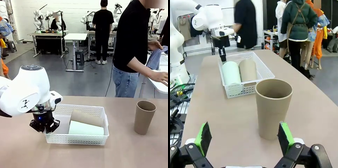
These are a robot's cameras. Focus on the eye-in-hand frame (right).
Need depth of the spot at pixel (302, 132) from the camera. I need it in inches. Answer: 14 in.
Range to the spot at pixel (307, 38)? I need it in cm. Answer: 204 cm.
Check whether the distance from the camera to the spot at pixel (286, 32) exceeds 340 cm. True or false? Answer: False.
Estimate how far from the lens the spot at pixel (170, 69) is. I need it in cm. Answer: 305 cm.
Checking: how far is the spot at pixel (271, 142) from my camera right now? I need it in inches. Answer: 13 in.
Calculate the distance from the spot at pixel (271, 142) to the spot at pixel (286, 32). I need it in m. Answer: 2.07 m.
